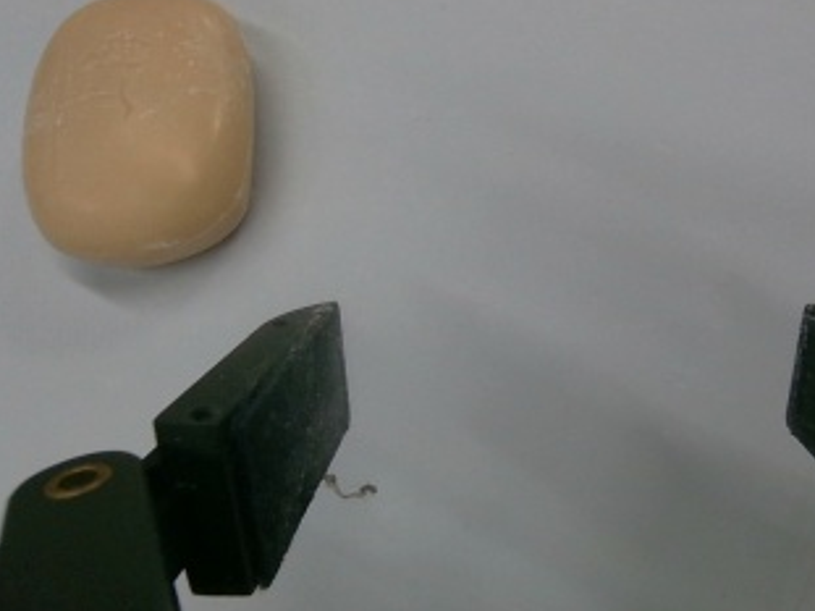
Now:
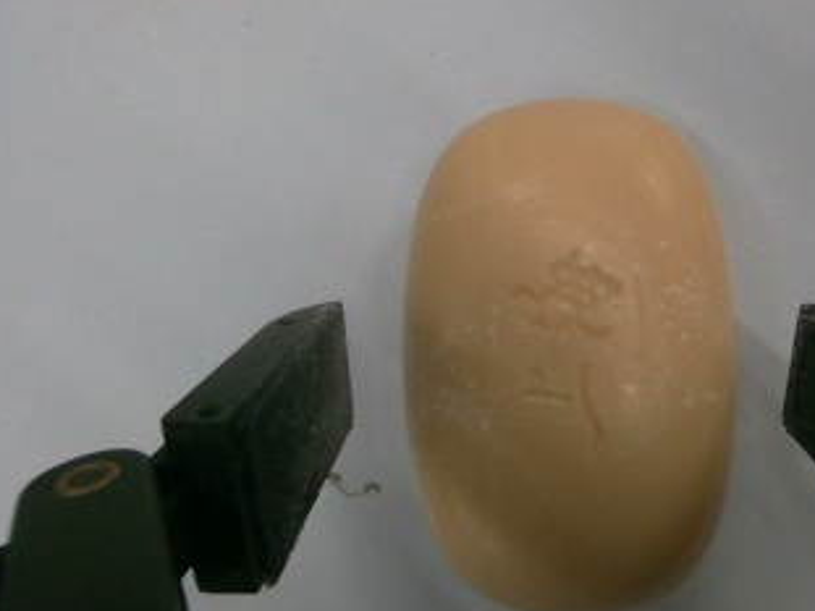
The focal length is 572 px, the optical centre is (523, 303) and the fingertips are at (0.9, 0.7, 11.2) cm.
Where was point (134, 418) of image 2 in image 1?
out of view
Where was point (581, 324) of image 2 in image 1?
[125, 64]
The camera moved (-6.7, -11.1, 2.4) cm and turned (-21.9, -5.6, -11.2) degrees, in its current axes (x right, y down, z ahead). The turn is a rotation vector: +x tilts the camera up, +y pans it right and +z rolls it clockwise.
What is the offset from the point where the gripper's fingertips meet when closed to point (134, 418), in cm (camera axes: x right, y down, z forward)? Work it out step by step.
In image 1: out of view, so can't triangulate
Estimated depth ≈ 12.3 cm
Right of the camera = (x − centre x) × depth ÷ focal length = (134 − 523) × 12.3 ÷ 572 = -8.4 cm
Down from the camera = (y − centre y) × depth ÷ focal length = (418 − 303) × 12.3 ÷ 572 = 2.5 cm
Offset = (right, down, depth) − fingertips = (-8.4, 2.5, 12.3) − (0.9, 0.7, 11.2) = (-9.3, 1.8, 1.1) cm
Between the fingers? no
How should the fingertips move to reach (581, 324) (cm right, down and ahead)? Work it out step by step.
In image 1: (125, 64)
Lens distortion: small
Without the rotation = (125, 64) rotated by (21.9, 5.6, 11.2) degrees = (184, -326)
Parallax in y = -326 − 324 = -650 px
Pixels from centre = -326 − 303 = -629 px
Depth = (focal length × move down − pixels from centre × move ahead) ÷ parallax = (572 × (-11.1) − (-629) × 2.4) ÷ (-650) = (-6349.2 − (-1509.6)) ÷ (-650) = -4839.6 ÷ (-650) = 7.4 cm
Right of the camera = (x − centre x) × depth ÷ focal length = (581 − 523) × 7.4 ÷ 572 = 0.8 cm
Down from the camera = (y − centre y) × depth ÷ focal length = (324 − 303) × 7.4 ÷ 572 = 0.3 cm
Offset = (right, down, depth) − fingertips = (0.8, 0.3, 7.4) − (0.9, 0.7, 11.2) = (-0.1, -0.4, -3.8) cm
Between the fingers? maybe
